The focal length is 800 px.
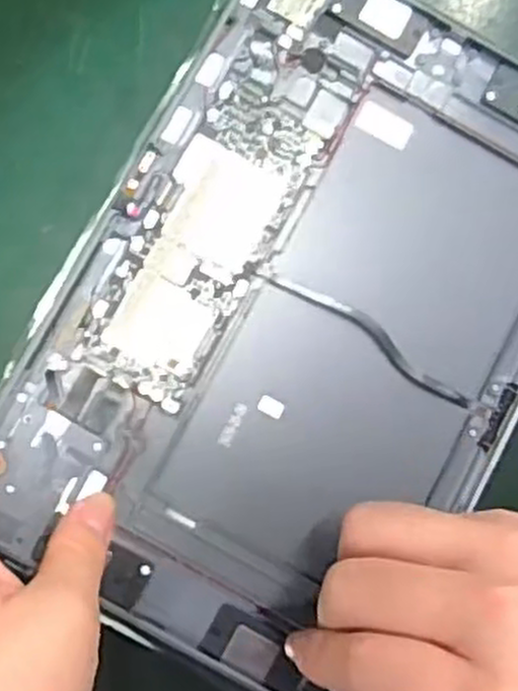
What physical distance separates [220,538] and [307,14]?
0.647ft

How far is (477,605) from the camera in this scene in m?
0.217

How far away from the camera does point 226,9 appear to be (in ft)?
0.986

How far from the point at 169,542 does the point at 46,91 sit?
0.177 metres

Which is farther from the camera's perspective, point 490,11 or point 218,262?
point 490,11

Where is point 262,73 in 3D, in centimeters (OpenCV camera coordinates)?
(0.1, -10.2, 30.2)

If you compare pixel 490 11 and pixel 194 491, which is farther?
pixel 490 11

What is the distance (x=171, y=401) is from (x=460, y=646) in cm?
12.2

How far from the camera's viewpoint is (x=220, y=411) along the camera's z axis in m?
0.289

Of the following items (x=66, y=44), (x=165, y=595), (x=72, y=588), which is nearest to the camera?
(x=72, y=588)

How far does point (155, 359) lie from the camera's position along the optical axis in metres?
0.284

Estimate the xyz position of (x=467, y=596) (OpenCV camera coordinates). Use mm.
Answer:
(54, 66, 219)

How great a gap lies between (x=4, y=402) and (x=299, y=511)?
11.1 cm

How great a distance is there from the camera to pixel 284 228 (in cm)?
29.9

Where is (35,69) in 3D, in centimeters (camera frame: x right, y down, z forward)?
(-8.7, -10.8, 30.5)

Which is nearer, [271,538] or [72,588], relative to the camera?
[72,588]

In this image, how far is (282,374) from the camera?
0.970ft

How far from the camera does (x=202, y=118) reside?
295 mm

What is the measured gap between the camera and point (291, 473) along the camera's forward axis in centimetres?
29.3

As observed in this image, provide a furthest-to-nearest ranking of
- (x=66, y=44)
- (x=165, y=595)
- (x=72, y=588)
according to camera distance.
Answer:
1. (x=66, y=44)
2. (x=165, y=595)
3. (x=72, y=588)

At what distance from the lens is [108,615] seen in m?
0.268

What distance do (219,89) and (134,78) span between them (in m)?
0.040

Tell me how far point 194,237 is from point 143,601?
129 millimetres
